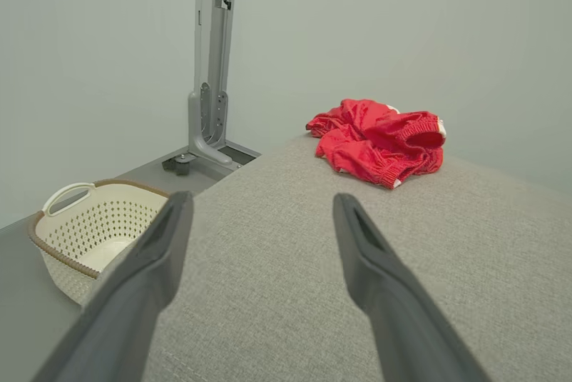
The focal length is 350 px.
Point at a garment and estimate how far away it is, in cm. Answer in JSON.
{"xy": [379, 142], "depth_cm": 46.0}
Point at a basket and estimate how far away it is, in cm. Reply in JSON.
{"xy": [95, 233], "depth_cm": 74.9}
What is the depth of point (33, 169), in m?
0.699
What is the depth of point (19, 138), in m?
0.653
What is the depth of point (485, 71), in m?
0.711
